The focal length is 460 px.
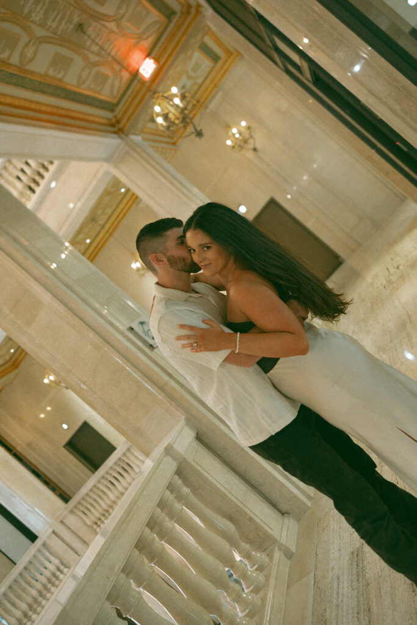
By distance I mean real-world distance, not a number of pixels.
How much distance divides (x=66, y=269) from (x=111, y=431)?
5.45 m

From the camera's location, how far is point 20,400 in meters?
8.70

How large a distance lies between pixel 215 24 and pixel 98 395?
5.15 metres

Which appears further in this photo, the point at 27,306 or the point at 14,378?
the point at 14,378

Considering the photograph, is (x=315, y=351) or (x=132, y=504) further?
(x=132, y=504)

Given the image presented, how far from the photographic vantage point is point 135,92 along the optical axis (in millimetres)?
6387

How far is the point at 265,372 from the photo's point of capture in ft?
5.80

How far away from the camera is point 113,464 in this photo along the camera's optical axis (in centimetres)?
623

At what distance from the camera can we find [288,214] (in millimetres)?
8102

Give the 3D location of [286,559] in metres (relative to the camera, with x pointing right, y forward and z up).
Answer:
(0.49, 2.93, -1.56)

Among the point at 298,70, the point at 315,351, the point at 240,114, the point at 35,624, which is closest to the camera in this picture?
the point at 315,351

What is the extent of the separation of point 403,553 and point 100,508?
5013 millimetres

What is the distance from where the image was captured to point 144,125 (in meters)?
6.84

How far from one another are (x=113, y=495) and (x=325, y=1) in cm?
558

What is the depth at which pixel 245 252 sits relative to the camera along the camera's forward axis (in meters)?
1.67

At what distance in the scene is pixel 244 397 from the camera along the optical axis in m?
1.73

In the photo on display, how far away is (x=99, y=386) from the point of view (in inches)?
136

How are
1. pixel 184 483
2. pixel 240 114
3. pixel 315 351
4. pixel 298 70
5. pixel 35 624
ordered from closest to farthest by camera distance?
pixel 315 351 < pixel 35 624 < pixel 184 483 < pixel 298 70 < pixel 240 114

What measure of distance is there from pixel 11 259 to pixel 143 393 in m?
1.42

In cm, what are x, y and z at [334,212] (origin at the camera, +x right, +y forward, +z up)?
(206, 763, 164)

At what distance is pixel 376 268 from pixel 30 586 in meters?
5.38

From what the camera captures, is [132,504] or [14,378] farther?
[14,378]

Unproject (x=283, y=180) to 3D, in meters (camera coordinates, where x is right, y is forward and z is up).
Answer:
(1.29, 8.02, 2.27)
